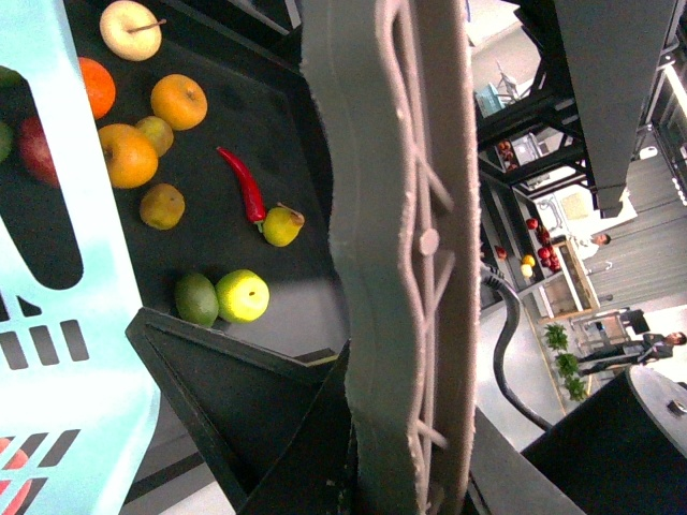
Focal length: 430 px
[request] How far away from the viewer does the red chili at (245,186) sit in cm?
[reply] 73.3
[request] Which is at a greater distance from the camera, the cream pear at (130,28) or the spot at (415,306)?
[reply] cream pear at (130,28)
[request] Judging by depth only, is the spot at (107,194) nearer to the viewer than the spot at (172,284)? Answer yes or no.
[reply] Yes
[request] Work out how far the spot at (121,68) is from the camera's viewpoint. (in cm)
[reply] 60.0
[request] Which has the larger depth value, the spot at (376,255) or the spot at (96,229)?
[reply] spot at (96,229)
